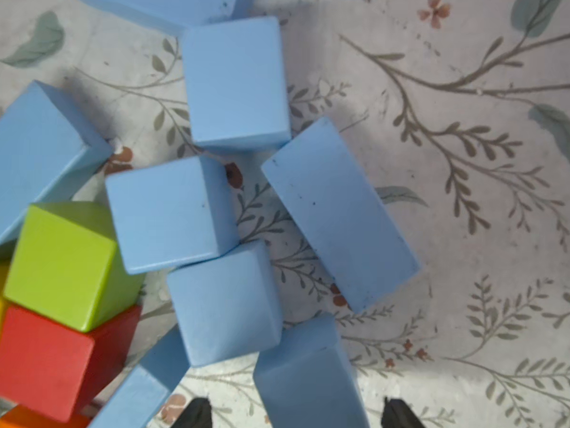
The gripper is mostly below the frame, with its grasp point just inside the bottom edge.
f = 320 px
### In the wrist camera's image, what's the vertical gap between the green cube at <66, 263> and the gripper's pointing direction? Reply in plain English.
Around 0.036 m up, I think.

### How distant is the red cube at <51, 357> from the gripper fingertips? Reply in plain English.
About 0.083 m.

### How should I move, left or right, to get my gripper in line with the green cube at <66, 263>? Reply in plain English.
Left.

